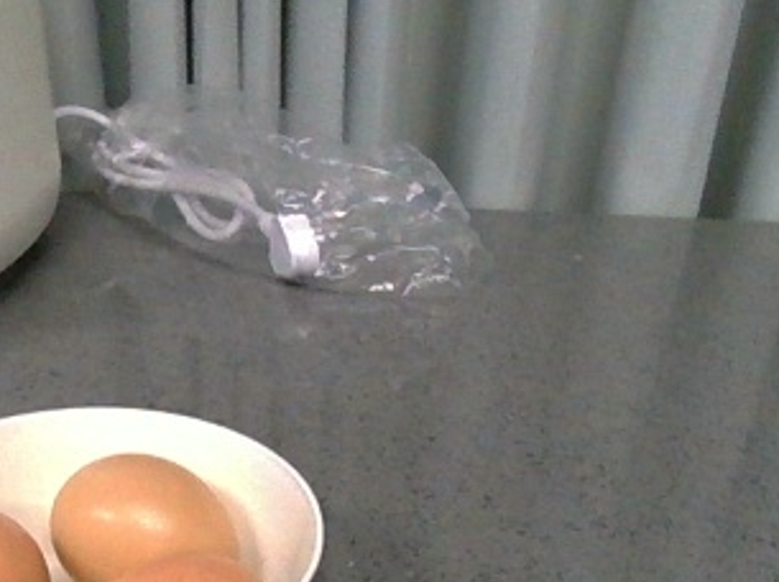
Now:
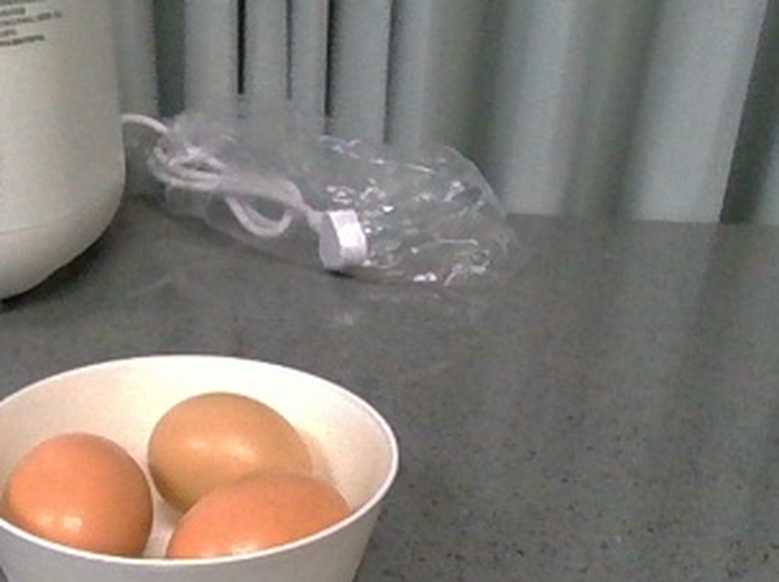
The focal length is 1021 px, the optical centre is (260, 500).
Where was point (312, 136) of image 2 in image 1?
[262, 134]
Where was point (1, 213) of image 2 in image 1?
out of view
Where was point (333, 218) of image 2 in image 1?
[283, 223]
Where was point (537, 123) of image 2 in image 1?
[505, 114]
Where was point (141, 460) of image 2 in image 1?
[41, 535]
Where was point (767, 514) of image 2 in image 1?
[743, 572]
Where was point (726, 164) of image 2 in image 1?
[704, 156]
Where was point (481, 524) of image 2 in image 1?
out of view
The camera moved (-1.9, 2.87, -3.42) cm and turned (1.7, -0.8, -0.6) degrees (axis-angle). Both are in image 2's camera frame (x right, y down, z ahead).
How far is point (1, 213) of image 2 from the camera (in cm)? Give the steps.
In image 1: out of view, so can't triangulate
Estimated depth: about 45.2 cm
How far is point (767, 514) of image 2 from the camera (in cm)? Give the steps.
In image 1: (743, 572)
Lens distortion: small
Corrected for the turn = (743, 572) rotated by (-1.7, 0.8, 0.6) degrees = (761, 608)
Disparity in y = 608 - 514 = 94 px
Pixels from centre = 608 - 500 = 108 px
Depth = (focal length * move down - pixels from centre * move ahead) / disparity = (1021 * 2.87 - 108 * (-3.42)) / 94 = (2930.27 - (-369.36)) / 94 = 3299.63 / 94 = 35.1 cm
